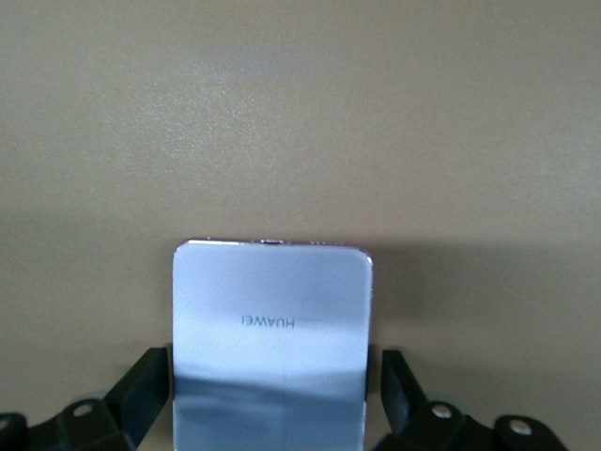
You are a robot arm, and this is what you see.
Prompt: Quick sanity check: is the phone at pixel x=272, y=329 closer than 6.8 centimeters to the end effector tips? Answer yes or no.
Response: yes

